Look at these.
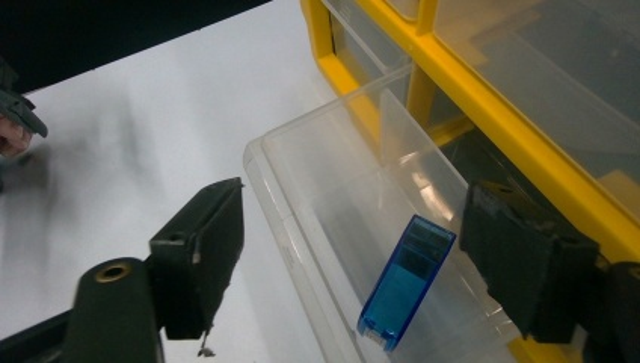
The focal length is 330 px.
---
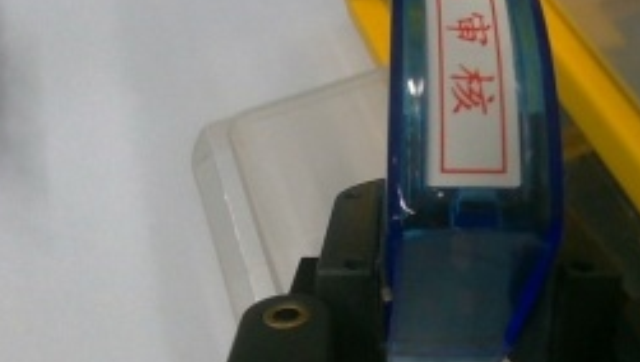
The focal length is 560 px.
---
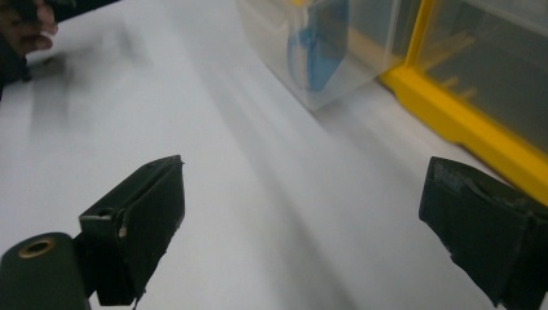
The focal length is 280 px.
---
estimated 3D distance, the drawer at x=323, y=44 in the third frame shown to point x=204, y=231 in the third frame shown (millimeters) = 144
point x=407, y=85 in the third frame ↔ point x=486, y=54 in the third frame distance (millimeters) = 54
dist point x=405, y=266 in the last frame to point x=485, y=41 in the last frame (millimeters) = 133
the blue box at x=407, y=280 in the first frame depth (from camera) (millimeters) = 140
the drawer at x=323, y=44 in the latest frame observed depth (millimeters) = 168
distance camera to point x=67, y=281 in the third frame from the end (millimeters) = 246
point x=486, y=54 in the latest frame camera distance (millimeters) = 157
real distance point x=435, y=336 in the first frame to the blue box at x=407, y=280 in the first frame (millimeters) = 79
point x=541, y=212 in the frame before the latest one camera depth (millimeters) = 68
